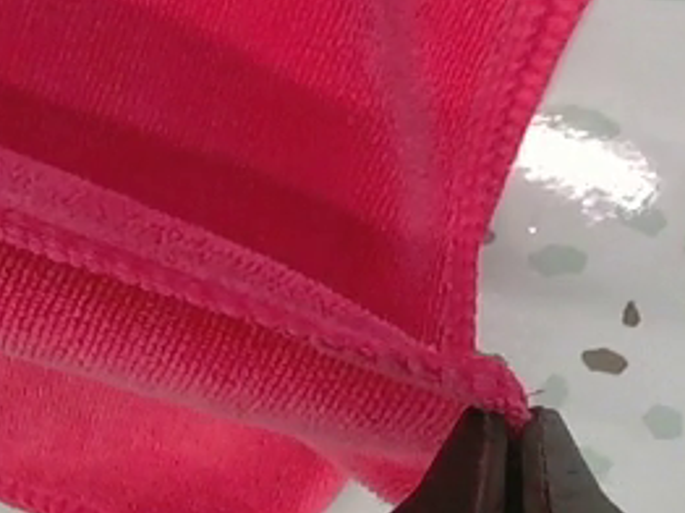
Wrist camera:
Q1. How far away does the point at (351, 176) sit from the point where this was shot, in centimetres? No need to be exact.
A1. 19 centimetres or so.

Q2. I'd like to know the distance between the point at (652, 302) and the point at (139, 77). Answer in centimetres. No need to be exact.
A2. roughly 11 centimetres

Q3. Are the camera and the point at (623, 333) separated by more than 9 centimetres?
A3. Yes

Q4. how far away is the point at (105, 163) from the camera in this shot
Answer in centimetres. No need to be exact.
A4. Somewhere near 19 centimetres.

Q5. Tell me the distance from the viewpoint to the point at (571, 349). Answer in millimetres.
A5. Depth: 214 millimetres.

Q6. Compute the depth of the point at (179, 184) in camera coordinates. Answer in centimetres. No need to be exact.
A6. 19 centimetres from the camera.

